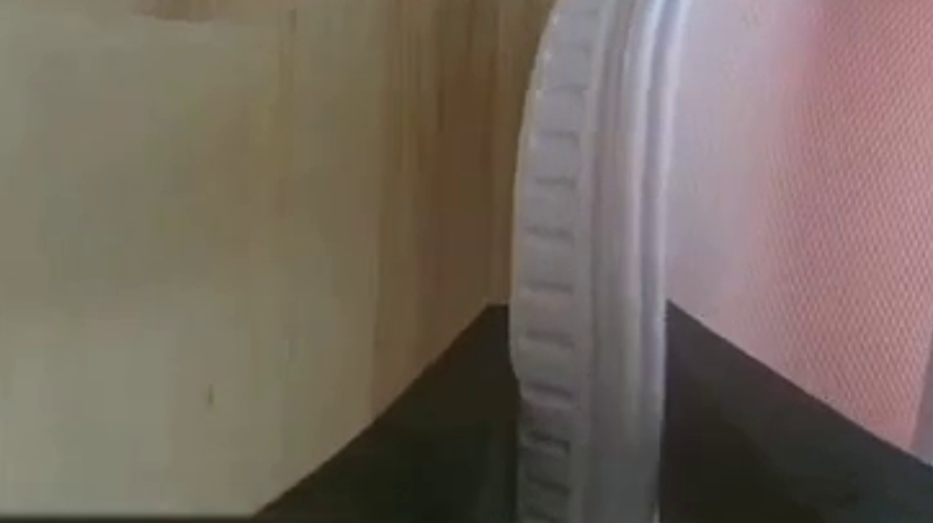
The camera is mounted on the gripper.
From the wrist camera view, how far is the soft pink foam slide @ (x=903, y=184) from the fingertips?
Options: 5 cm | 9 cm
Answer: 5 cm
